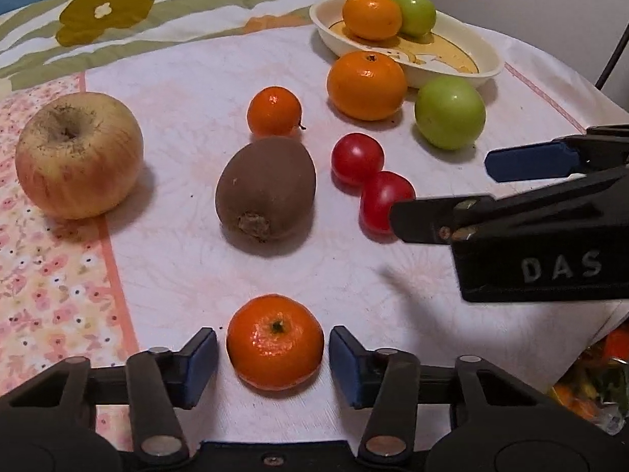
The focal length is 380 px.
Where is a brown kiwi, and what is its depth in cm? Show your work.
Position in the image: (265, 192)
Opposite edges: (224, 168), (313, 205)
Size in the image = sqrt((313 - 224)^2 + (205 - 168)^2) = 96 px
Physical size: about 4.7 cm
Depth = focal length * physical size / size in the image = 380 * 4.7 / 96 = 18.6 cm
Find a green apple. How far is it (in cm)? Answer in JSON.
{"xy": [449, 111], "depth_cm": 22.0}
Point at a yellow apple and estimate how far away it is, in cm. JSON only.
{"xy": [80, 152], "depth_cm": 16.1}
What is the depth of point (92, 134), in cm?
16.6
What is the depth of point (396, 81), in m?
0.240
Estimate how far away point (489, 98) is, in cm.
30.7
